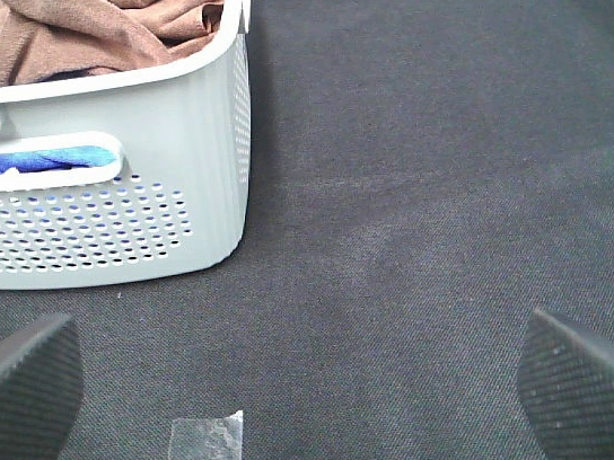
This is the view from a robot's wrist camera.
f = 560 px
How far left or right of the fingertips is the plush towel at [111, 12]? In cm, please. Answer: Left 14 cm.
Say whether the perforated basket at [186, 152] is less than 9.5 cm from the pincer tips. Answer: No.
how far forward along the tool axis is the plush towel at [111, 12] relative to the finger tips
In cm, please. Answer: 37 cm.
